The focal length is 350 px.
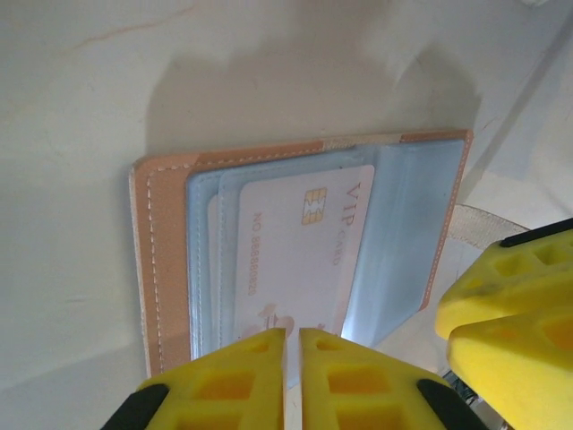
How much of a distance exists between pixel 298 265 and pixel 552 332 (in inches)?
2.87

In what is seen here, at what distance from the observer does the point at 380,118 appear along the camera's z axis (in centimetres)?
13.0

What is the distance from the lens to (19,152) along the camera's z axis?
6.6 cm

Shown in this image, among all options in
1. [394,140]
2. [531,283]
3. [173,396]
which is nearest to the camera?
[173,396]

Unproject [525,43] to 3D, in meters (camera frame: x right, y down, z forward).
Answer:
(0.123, -0.088, 0.180)

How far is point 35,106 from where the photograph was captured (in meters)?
0.07

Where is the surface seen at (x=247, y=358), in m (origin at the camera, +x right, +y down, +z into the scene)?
(-0.008, 0.030, 0.074)

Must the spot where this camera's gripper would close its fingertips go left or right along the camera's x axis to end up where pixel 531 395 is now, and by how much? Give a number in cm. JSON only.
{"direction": "right", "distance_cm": 6.1}

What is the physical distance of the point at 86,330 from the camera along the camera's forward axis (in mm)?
88

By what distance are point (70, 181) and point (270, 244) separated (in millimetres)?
55

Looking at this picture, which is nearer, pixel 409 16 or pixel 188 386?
pixel 188 386

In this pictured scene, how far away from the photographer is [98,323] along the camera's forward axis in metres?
0.09

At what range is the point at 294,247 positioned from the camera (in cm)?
11.3

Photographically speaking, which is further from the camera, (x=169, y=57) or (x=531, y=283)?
(x=531, y=283)

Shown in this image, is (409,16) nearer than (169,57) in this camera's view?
No

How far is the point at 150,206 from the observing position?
8.3 cm

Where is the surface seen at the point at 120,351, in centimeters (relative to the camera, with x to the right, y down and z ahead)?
(-4.6, 3.8, 9.6)

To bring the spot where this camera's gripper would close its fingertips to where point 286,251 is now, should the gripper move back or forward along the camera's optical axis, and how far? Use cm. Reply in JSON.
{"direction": "forward", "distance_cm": 1.8}

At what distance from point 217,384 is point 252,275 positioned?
39 millimetres

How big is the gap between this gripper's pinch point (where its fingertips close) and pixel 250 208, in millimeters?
39

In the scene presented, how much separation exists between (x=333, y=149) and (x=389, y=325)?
0.10 metres

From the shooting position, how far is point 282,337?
0.08m

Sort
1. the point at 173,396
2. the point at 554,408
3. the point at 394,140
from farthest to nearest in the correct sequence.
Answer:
the point at 394,140 > the point at 554,408 > the point at 173,396

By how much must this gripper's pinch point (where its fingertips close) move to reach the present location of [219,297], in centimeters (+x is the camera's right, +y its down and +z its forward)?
(-2.1, -1.1, 0.8)

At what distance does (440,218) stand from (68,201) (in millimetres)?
158

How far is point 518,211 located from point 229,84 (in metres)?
0.28

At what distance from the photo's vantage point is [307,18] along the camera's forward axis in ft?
0.31
